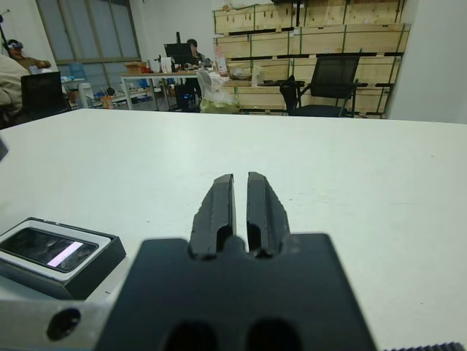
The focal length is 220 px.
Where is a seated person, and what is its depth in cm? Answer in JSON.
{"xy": [11, 77], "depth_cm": 157.8}
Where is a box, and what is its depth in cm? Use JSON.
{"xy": [80, 275], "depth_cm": 14.6}
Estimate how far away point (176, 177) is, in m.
0.311
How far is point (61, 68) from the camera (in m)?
3.472
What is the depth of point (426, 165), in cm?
31.0
